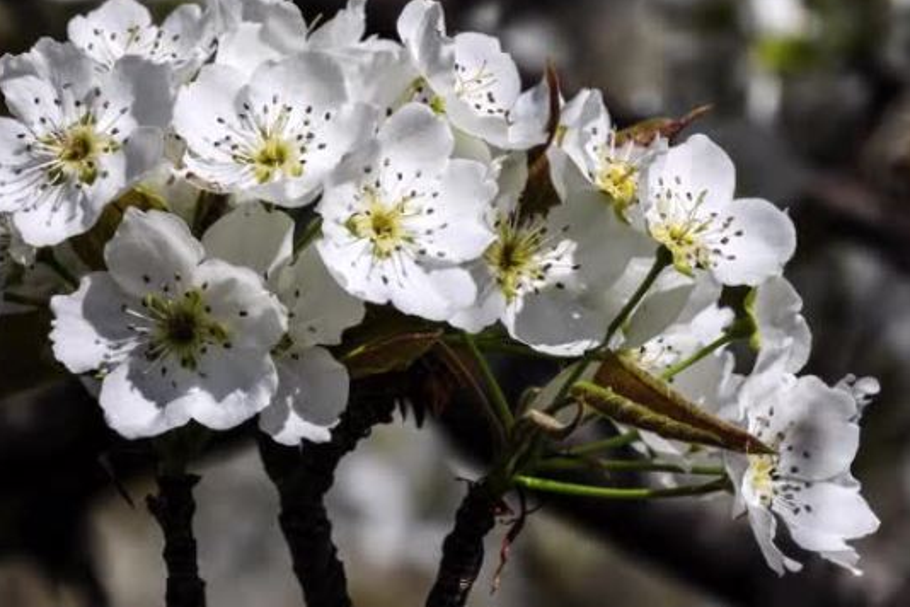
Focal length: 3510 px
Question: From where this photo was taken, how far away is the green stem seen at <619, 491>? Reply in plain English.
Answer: The range from the camera to the green stem seen at <619, 491> is 52.0 cm.

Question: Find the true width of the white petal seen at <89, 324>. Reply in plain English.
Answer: The breadth of the white petal seen at <89, 324> is about 1.5 cm.

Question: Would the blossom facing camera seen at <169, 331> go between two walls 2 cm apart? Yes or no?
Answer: no

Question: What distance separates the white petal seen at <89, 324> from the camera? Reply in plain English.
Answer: The white petal seen at <89, 324> lies at roughly 49.9 cm from the camera.

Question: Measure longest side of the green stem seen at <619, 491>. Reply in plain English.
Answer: Physically, the green stem seen at <619, 491> is about 3.1 cm in length.

